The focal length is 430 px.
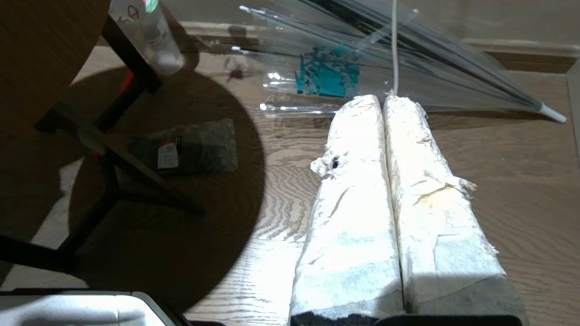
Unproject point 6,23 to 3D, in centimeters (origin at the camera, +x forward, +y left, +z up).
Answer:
(31.3, 19.3, 9.6)

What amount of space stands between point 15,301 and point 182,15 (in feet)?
1.85

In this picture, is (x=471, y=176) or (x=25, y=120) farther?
(x=471, y=176)

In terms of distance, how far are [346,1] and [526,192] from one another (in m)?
0.48

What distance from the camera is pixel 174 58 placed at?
3.009 feet

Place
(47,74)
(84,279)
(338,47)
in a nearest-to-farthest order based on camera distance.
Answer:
1. (47,74)
2. (338,47)
3. (84,279)

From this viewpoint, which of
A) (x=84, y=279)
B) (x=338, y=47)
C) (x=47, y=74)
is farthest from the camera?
(x=84, y=279)

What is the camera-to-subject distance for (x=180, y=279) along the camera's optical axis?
761mm

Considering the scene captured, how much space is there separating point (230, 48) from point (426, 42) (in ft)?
1.41

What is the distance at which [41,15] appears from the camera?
0.33m

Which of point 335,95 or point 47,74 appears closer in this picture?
point 47,74

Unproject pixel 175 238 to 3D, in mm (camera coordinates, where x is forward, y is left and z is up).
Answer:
(789, 197, -130)

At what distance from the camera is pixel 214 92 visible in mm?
904

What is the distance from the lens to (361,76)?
2.279 feet

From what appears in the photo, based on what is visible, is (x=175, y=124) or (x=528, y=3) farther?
(x=175, y=124)

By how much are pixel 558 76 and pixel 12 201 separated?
1101 millimetres

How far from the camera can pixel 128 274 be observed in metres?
0.77

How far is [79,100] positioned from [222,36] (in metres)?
0.33

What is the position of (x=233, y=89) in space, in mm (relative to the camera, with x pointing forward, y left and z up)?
(903, 114, 152)

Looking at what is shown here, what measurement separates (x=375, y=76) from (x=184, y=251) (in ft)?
1.45

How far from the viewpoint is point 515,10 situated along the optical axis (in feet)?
2.29

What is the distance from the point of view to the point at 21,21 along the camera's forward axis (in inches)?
12.71

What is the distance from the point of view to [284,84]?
2.626 ft
